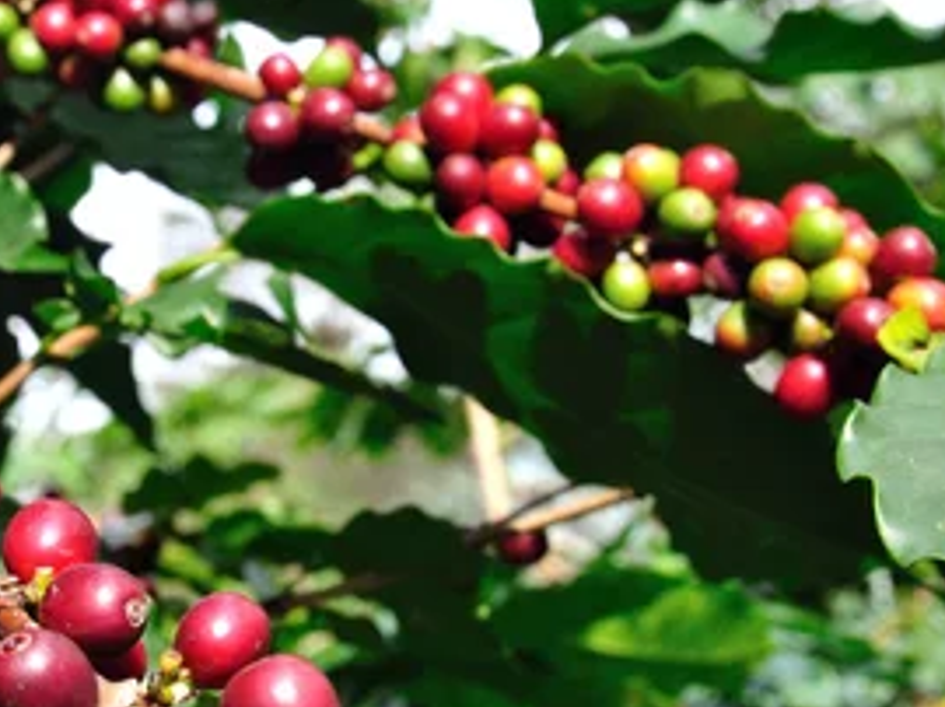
### How far into the scene is the cluster of coffee cherries at pixel (x=631, y=225), counting from the camera? A rough figure will do.
45 centimeters

### Depth to the green leaf at pixel (x=586, y=383), please. A rough figure will do.
45 centimeters

### For the log: distance between the cluster of coffee cherries at pixel (x=631, y=225) and the green leaf at pixel (x=586, y=383)? A rough figure will do.
3 centimeters

### What distance separates the point at (x=488, y=316) from the camera? A rough figure will do.
45 centimeters

### Please tell me the depth of the point at (x=901, y=281) as seen from the camera. A rough figure will do.
43 centimeters

### Quick one: depth of the point at (x=855, y=187)? A rough figure will do.
45 centimeters

